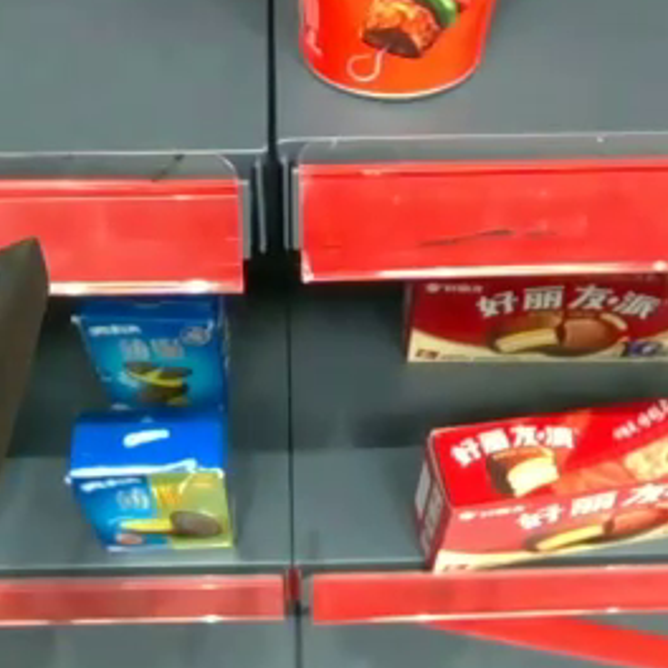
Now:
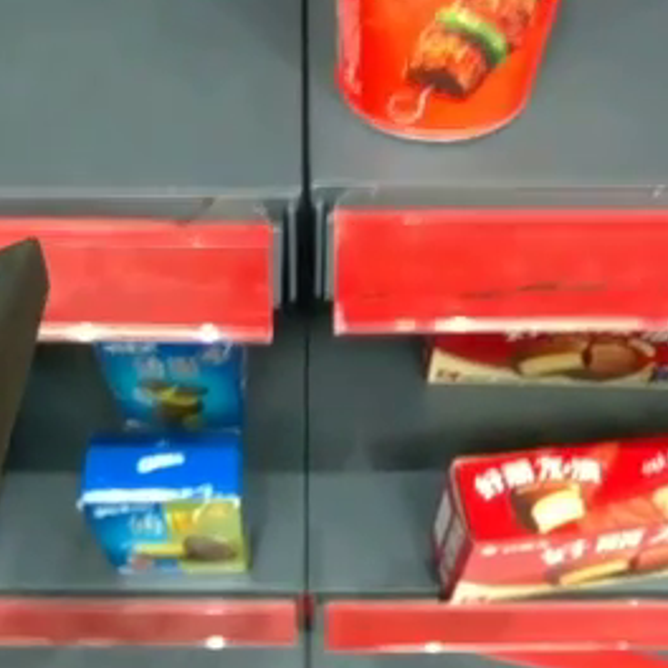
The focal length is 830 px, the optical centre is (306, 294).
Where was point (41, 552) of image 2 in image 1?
[33, 531]
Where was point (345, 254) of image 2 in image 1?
[310, 206]
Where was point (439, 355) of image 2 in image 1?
[417, 335]
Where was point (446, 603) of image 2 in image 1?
[429, 572]
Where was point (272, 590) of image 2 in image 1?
[258, 564]
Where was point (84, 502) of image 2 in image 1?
[72, 477]
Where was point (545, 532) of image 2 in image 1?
[520, 496]
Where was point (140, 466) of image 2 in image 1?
[126, 442]
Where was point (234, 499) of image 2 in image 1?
[218, 471]
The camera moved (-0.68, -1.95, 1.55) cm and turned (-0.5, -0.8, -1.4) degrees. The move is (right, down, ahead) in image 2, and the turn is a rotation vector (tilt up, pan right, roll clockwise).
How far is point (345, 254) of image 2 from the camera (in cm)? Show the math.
In image 1: (310, 206)
Lens distortion: small
Corrected for the turn = (310, 206) rotated by (0.5, 0.8, 1.4) degrees = (324, 199)
Shift in y = 199 − 254 = -55 px
Pixels from centre = 199 − 294 = -95 px
Depth = (focal length × move down − pixels from centre × move ahead) ÷ shift = (830 × (-1.95) − (-95) × 1.55) ÷ (-55) = (-1618.5 − (-147.25)) ÷ (-55) = -1471.25 ÷ (-55) = 26.8 cm
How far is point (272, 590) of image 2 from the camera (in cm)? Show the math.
In image 1: (258, 564)
Lens distortion: small
Corrected for the turn = (258, 564) rotated by (0.5, 0.8, 1.4) degrees = (263, 555)
Shift in y = 555 − 590 = -35 px
Pixels from centre = 555 − 294 = 261 px
Depth = (focal length × move down − pixels from centre × move ahead) ÷ shift = (830 × (-1.95) − 261 × 1.55) ÷ (-35) = (-1618.5 − 404.55) ÷ (-35) = -2023.05 ÷ (-35) = 57.8 cm
